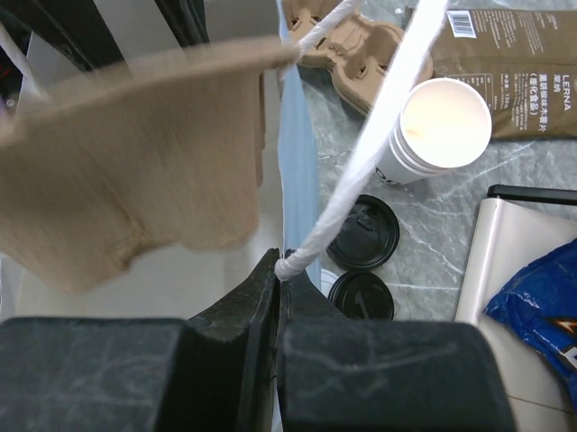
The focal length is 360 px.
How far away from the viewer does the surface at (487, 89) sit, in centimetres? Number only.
45.3
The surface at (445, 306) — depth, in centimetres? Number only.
45.2
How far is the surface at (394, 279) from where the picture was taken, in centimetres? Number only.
45.2
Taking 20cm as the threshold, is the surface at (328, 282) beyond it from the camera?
Yes.
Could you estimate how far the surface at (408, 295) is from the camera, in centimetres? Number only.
45.0
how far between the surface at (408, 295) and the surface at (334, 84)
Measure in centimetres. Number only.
28.1
